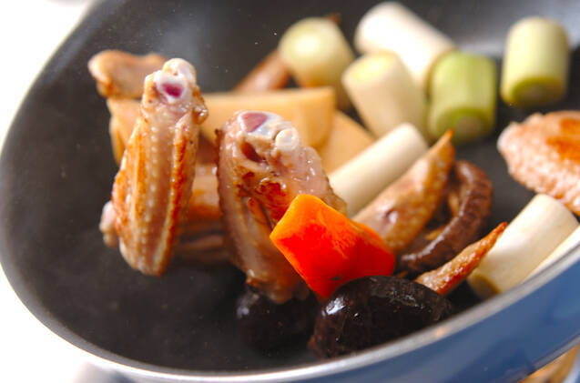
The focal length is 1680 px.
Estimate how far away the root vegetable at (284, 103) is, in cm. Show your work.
Edges: (205, 103), (335, 112)
True size: about 4.7 cm
Size in the image = sqrt((335 - 205)^2 + (112 - 103)^2) = 130 px
Distance from the camera = focal length * true size / size in the image = 1680 * 4.7 / 130 = 60.7 cm
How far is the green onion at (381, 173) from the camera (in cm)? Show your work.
Edges: (339, 196), (423, 137)
True size: about 3.5 cm
Size in the image = sqrt((423 - 339)^2 + (196 - 137)^2) = 103 px
Distance from the camera = focal length * true size / size in the image = 1680 * 3.5 / 103 = 57.1 cm
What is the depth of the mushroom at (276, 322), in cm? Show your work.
Edges: (235, 313), (317, 313)
True size: about 2.7 cm
Size in the image = 317 - 235 = 82 px
Distance from the camera = focal length * true size / size in the image = 1680 * 2.7 / 82 = 55.3 cm
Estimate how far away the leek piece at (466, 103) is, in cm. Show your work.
Edges: (460, 51), (460, 143)
True size: about 3.2 cm
Size in the image = 143 - 51 = 92 px
Distance from the camera = focal length * true size / size in the image = 1680 * 3.2 / 92 = 58.4 cm
